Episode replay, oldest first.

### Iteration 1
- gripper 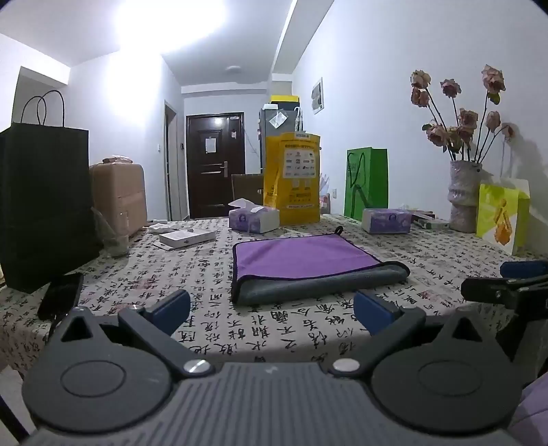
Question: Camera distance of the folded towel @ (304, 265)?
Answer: 48.3 cm

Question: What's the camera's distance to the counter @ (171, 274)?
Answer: 45.6 cm

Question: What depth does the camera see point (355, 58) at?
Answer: 152.4 cm


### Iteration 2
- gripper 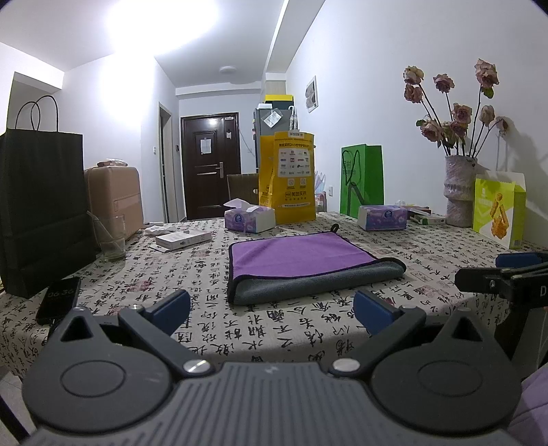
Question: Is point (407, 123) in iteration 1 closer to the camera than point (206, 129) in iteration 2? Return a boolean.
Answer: true


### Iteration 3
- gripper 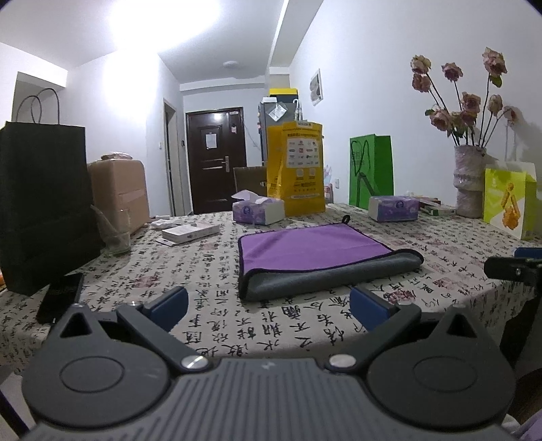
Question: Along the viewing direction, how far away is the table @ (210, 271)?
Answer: 42.8 cm

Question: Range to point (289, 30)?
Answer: 240.9 cm

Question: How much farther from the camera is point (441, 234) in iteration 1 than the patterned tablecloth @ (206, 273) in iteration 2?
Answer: 21.7 cm

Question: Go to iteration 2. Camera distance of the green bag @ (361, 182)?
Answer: 87.1 cm

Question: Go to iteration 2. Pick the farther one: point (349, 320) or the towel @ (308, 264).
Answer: the towel @ (308, 264)

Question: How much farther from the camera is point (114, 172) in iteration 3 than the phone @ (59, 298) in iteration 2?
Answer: 25.1 cm

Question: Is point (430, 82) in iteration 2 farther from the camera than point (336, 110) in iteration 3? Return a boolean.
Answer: false

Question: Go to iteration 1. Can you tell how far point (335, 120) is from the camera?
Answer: 213.2 cm

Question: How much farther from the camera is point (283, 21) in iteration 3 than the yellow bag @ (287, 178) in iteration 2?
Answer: 136.8 cm

